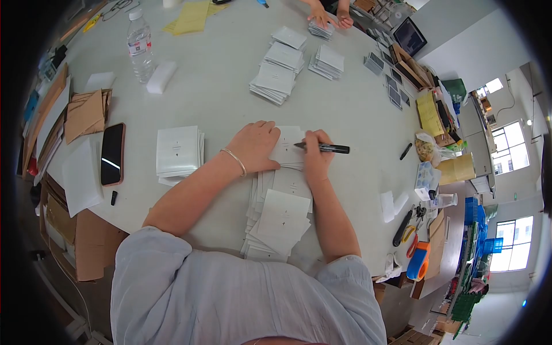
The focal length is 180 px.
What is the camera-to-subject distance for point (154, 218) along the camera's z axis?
24.0 cm

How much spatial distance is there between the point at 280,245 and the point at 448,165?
79.2 centimetres

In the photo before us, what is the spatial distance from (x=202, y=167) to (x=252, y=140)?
0.098 m

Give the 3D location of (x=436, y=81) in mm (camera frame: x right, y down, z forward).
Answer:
(1026, -628, 748)

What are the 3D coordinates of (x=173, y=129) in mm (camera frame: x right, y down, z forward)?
(-226, -87, 296)

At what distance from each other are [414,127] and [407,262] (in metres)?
0.590

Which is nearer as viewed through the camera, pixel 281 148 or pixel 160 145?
pixel 160 145

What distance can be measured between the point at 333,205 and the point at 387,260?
0.336 m

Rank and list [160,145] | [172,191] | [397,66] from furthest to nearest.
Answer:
[397,66]
[160,145]
[172,191]

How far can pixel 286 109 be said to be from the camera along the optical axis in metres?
0.437

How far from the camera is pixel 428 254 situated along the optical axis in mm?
472

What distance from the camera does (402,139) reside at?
597mm

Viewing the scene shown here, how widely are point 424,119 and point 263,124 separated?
0.822 meters

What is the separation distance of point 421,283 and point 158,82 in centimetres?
129.3

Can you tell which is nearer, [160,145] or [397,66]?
[160,145]

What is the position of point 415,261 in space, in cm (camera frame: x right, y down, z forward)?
(49.7, 33.6, 47.9)

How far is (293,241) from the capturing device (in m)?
0.342

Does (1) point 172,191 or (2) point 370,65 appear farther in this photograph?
(2) point 370,65

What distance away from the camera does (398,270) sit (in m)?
0.438

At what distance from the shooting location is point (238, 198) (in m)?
0.367

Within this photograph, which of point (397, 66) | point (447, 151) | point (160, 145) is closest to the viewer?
point (160, 145)

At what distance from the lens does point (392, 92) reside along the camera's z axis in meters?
0.639

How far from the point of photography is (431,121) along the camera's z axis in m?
0.610
